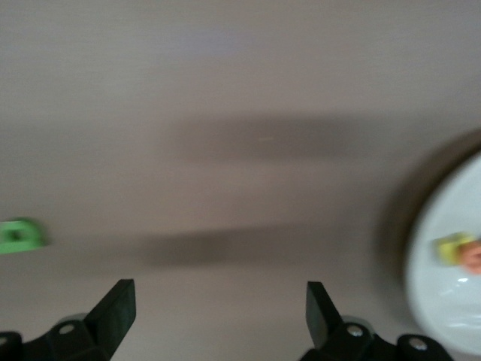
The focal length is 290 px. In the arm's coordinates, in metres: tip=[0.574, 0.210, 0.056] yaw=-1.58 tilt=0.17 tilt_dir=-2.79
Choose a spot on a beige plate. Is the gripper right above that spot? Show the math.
Beige plate: pixel (451, 317)
Going straight down, the gripper lands at: (222, 237)
Error right in the picture ≈ 0.197 m
Error up in the picture ≈ -0.082 m
Picture right, in the arm's axes = (cos(yaw), sin(yaw)) = (cos(-1.58), sin(-1.58)) = (-0.009, -1.000)
Picture up, in the arm's axes = (-sin(yaw), cos(yaw)) = (1.000, -0.009)
Move = error right × picture right + error up × picture up = 0.197 × (-0.009, -1.000) + (-0.082) × (1.000, -0.009) = (-0.084, -0.196) m
New position = tip + move = (0.574, 0.210) + (-0.084, -0.196) = (0.490, 0.014) m
Length of the move = √((-0.084)² + (-0.196)²) = 0.213 m
Lined up (within 0.02 m)? 0.213 ≥ 0.02, so no
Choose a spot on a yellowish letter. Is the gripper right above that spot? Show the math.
Yellowish letter: pixel (451, 249)
Going straight down, the gripper lands at: (222, 237)
Error right in the picture ≈ 0.181 m
Error up in the picture ≈ -0.013 m
Picture right, in the arm's axes = (cos(yaw), sin(yaw)) = (cos(-1.58), sin(-1.58)) = (-0.009, -1.000)
Picture up, in the arm's axes = (-sin(yaw), cos(yaw)) = (1.000, -0.009)
Move = error right × picture right + error up × picture up = 0.181 × (-0.009, -1.000) + (-0.013) × (1.000, -0.009) = (-0.015, -0.181) m
New position = tip + move = (0.574, 0.210) + (-0.015, -0.181) = (0.559, 0.029) m
Length of the move = √((-0.015)² + (-0.181)²) = 0.182 m
Lined up (within 0.02 m)? 0.182 ≥ 0.02, so no
